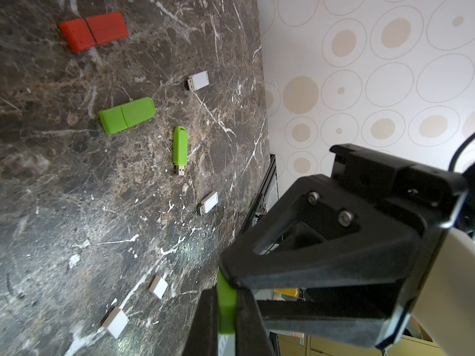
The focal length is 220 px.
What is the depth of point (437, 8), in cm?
48.9
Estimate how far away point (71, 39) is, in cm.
15.0
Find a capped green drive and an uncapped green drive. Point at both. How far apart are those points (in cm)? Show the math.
Capped green drive: pixel (127, 115), depth ≈ 19.1 cm
Uncapped green drive: pixel (180, 149), depth ≈ 26.3 cm
Offset across the image ≈ 3.8 cm
Depth offset = 26.3 - 19.1 = 7.2 cm
Total distance = sqrt(offset across the image^2 + depth offset^2) = sqrt(3.8^2 + 7.2^2) = 8.1 cm
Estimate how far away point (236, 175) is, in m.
0.451
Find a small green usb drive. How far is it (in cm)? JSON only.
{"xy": [227, 310], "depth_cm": 8.3}
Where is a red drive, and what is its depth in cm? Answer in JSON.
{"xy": [93, 31], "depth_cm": 16.2}
